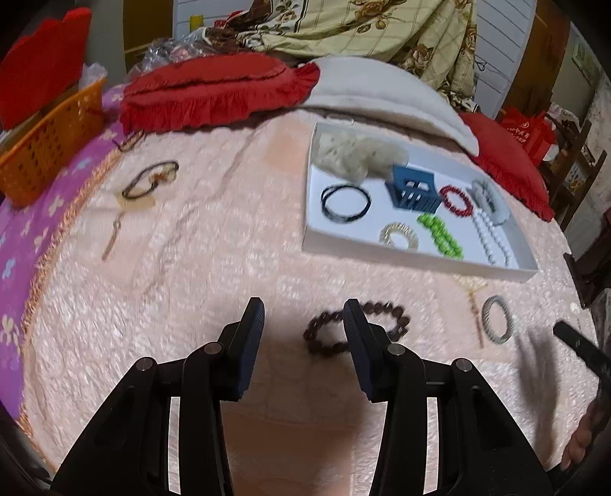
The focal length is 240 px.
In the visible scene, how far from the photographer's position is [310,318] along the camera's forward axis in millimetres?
172

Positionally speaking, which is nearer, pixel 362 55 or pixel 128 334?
pixel 128 334

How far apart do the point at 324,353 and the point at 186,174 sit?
0.795ft

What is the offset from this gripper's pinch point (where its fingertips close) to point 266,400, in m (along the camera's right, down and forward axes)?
(-0.024, 0.065, 0.002)

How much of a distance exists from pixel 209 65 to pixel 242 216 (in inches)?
12.86

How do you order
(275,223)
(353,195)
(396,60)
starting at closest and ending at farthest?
(275,223), (353,195), (396,60)

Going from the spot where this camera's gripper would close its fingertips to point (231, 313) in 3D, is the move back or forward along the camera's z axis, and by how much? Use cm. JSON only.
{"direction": "forward", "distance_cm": 3.4}

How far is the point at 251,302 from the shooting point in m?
0.113

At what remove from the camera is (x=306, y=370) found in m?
0.148

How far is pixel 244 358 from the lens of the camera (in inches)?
3.03

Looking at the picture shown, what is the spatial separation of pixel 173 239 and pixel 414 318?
0.742ft

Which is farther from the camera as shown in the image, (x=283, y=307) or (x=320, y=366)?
(x=283, y=307)

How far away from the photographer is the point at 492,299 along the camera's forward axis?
204 millimetres

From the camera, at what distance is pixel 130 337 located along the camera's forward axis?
136 mm

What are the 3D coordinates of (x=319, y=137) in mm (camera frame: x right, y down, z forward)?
(21, -144, 276)

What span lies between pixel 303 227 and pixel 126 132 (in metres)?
0.380

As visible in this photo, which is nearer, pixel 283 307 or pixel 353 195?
pixel 283 307

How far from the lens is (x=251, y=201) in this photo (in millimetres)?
228

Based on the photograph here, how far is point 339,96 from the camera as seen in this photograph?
1.156 ft

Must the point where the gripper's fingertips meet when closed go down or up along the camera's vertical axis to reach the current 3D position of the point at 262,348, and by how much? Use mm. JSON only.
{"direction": "down", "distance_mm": 34}

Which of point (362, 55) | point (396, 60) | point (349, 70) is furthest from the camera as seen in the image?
point (396, 60)

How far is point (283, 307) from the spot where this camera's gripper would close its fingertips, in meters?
0.046

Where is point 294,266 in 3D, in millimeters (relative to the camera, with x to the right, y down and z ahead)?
(-7, 13, 196)

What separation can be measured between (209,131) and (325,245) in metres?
0.263

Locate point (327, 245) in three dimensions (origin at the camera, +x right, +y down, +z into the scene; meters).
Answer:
(0.020, -0.004, 0.194)

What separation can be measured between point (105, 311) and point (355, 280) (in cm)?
21.9

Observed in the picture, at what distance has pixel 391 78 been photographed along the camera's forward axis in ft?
1.162
